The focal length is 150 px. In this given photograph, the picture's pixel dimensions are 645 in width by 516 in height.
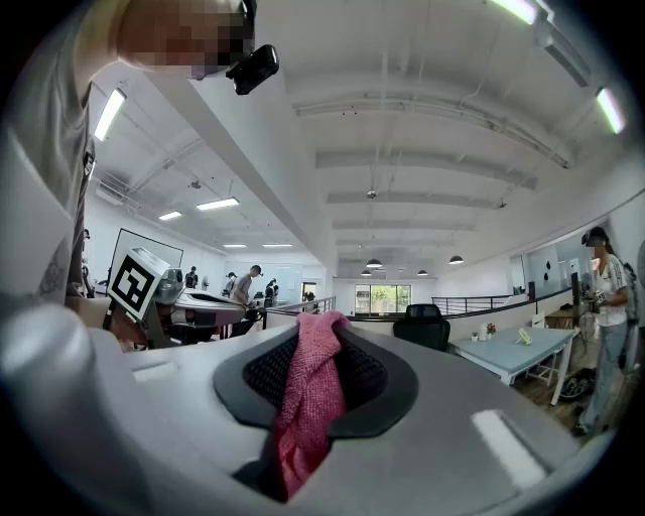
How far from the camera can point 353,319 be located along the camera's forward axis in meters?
1.386

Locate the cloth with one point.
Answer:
[308,403]

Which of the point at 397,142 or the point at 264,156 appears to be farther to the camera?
the point at 397,142

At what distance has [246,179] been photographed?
127.7cm

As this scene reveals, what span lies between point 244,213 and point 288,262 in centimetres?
265.3

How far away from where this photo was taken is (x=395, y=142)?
2.176 m

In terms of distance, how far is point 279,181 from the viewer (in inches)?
62.89

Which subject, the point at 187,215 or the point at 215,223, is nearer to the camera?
the point at 187,215

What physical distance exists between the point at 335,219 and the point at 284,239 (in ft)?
7.828

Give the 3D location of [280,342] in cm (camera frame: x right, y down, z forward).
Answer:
(-2.3, 5.0, 7.7)

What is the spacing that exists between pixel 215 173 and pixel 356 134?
3.145m

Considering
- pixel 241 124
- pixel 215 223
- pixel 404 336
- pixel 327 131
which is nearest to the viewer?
pixel 241 124

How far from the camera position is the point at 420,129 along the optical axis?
179.5 centimetres

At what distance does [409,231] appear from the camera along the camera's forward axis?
5.249 m

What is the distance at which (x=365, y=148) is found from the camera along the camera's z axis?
2435mm

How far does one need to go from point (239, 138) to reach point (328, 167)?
2.112 meters

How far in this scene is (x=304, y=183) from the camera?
2.362m

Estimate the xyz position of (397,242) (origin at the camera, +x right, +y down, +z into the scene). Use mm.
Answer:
(3226, -475, 6021)
